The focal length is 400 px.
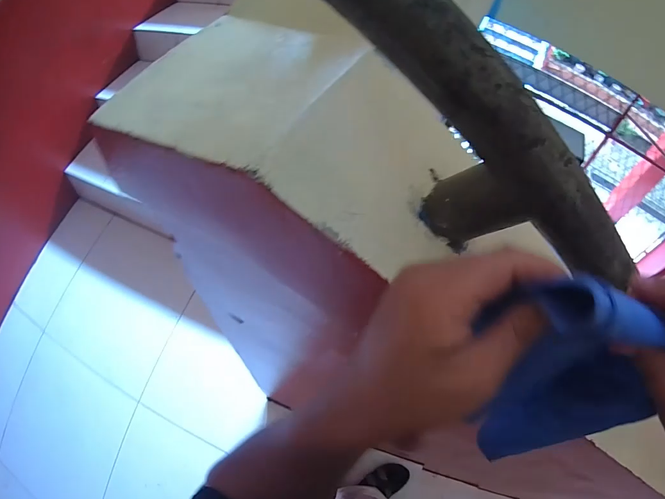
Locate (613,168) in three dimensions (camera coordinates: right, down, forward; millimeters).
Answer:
(3871, -1326, 4524)

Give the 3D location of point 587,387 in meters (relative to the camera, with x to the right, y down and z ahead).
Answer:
(0.142, 0.077, 0.179)

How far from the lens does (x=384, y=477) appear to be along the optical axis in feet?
3.896

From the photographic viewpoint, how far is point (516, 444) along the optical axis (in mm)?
250

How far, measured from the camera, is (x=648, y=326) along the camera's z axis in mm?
120

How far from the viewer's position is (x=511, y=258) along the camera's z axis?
162mm

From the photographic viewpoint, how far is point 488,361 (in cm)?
15.9

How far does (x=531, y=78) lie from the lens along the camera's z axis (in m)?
2.811

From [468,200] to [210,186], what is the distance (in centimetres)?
19.5

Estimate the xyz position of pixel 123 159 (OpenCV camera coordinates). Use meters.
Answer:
(-0.184, -0.082, 0.301)

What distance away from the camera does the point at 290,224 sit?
0.903ft

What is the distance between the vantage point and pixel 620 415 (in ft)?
0.566

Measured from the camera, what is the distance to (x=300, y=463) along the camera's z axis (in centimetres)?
23.1
